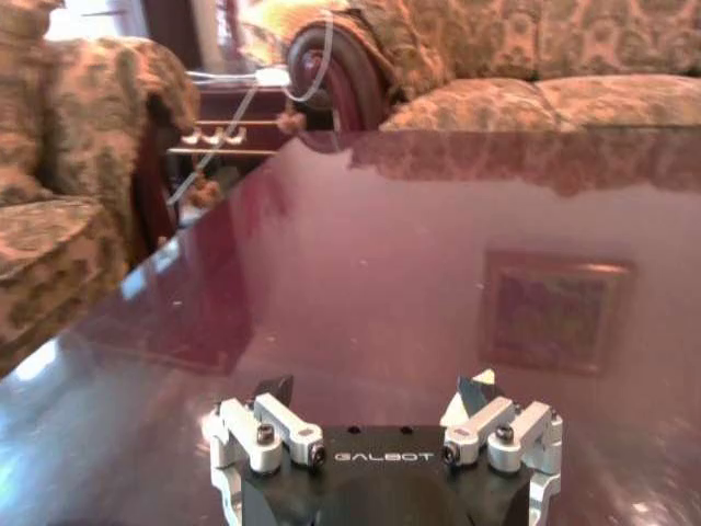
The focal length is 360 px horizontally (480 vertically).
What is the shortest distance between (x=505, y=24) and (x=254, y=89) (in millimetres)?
1034

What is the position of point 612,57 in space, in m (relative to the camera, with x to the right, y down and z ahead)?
(1.006, -0.609, 1.376)

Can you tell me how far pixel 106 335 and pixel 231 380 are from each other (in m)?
0.140

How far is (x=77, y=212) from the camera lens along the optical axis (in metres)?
0.736

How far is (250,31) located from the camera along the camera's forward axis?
1.684 m

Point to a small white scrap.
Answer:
(484, 378)

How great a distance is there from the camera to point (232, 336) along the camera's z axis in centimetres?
30.4

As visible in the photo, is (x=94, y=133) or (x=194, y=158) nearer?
(x=94, y=133)

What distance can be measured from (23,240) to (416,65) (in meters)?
1.125

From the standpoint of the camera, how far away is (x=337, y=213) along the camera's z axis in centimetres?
47.7

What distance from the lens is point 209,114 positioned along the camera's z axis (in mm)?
1445

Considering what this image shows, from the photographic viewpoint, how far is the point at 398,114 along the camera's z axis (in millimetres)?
1168

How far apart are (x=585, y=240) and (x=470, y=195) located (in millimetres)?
152

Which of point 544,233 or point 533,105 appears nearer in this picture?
point 544,233

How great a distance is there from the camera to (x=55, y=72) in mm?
814

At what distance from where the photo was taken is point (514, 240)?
0.392 metres

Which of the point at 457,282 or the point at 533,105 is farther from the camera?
the point at 533,105

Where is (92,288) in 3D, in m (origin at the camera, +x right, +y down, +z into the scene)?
(-0.541, 0.034, 0.730)
